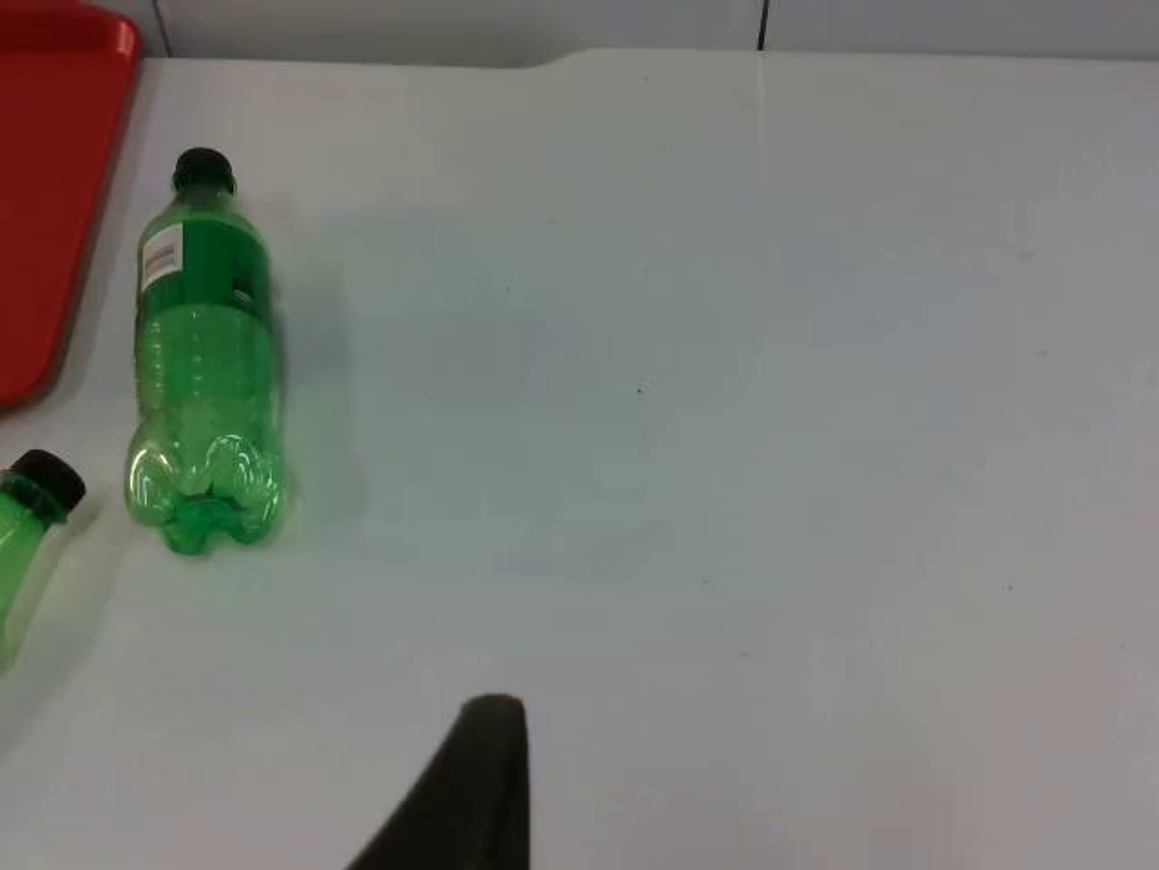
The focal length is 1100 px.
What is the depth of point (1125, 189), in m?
0.633
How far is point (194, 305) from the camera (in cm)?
48.1
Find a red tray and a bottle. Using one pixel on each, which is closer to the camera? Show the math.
Red tray: at (66, 55), depth ≈ 71.3 cm
Bottle: at (203, 475), depth ≈ 43.7 cm
Depths: 43.7 < 71.3
Answer: bottle
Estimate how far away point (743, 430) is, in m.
0.516
